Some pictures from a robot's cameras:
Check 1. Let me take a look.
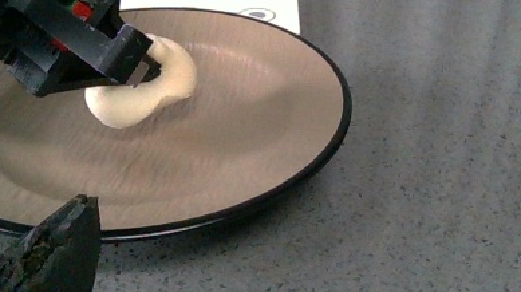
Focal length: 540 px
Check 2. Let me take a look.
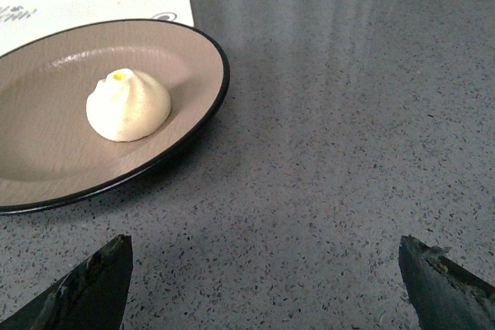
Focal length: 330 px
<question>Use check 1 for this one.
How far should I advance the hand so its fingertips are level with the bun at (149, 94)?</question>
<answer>approximately 17.2 cm</answer>
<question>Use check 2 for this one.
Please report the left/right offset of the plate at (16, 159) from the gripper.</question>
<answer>16.0 cm left</answer>
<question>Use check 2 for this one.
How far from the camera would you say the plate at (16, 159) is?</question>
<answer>approximately 23.2 cm</answer>
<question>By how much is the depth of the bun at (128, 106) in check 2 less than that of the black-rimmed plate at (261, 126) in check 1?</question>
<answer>8.7 cm</answer>
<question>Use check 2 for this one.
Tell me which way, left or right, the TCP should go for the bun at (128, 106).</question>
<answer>left</answer>
